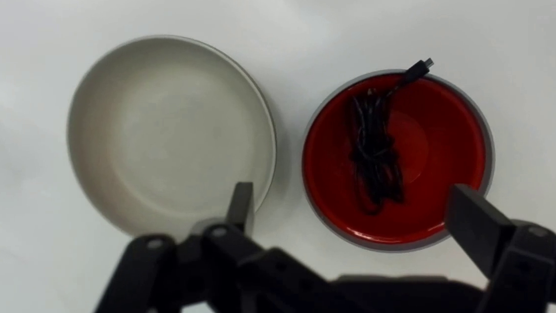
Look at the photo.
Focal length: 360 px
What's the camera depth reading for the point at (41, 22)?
408 millimetres
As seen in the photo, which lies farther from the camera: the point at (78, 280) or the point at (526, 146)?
the point at (78, 280)
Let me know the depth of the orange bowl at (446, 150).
358 millimetres
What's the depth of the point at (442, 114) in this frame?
340 millimetres
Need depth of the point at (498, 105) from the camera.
380 millimetres
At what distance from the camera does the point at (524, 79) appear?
371 millimetres
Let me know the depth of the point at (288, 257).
95 millimetres
